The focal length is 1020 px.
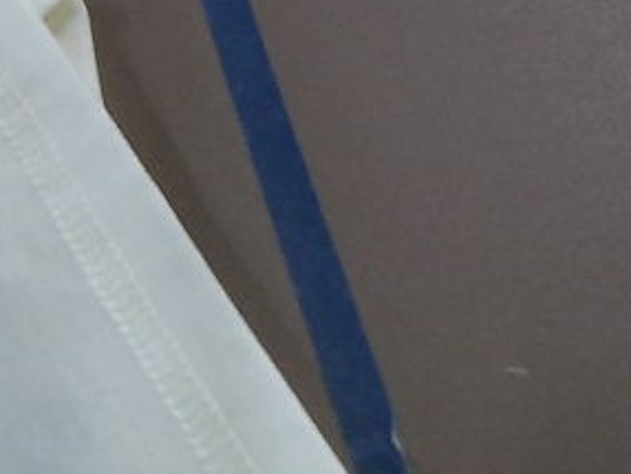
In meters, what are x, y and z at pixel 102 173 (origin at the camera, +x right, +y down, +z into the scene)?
(-0.042, -0.013, 0.211)

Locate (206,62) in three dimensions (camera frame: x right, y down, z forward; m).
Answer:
(-0.023, -0.037, 0.221)

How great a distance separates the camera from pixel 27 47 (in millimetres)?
224

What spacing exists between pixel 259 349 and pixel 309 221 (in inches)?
1.08

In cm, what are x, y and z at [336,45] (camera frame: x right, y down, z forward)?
(0.4, -4.0, 21.5)

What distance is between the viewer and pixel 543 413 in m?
0.174

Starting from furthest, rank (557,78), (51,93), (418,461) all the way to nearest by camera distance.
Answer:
(51,93) → (557,78) → (418,461)

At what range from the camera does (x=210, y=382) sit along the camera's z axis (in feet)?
0.626

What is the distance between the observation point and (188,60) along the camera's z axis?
22.3 cm

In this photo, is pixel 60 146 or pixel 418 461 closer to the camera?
pixel 418 461

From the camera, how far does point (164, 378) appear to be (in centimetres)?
19.4

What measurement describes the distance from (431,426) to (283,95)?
76mm

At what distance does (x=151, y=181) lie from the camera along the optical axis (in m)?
0.207

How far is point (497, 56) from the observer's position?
0.204 metres

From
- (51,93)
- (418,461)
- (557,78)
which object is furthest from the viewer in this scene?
(51,93)

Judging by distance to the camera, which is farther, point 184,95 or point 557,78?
point 184,95

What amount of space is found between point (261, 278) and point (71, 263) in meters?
0.038

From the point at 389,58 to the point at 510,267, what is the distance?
0.175ft

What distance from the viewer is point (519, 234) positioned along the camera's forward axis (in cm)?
18.8

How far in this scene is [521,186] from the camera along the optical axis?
192 millimetres

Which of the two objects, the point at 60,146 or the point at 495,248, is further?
the point at 60,146

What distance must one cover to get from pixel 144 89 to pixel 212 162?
0.025m

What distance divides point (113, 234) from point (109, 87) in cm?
3.7
